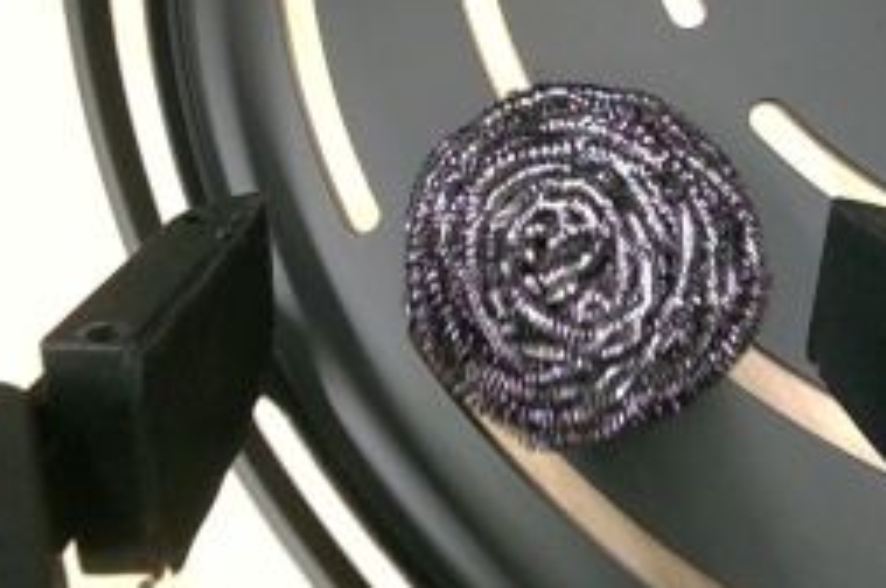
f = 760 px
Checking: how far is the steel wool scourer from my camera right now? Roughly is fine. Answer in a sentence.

The range from the camera to the steel wool scourer is 4 inches.

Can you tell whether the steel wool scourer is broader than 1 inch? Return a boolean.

true

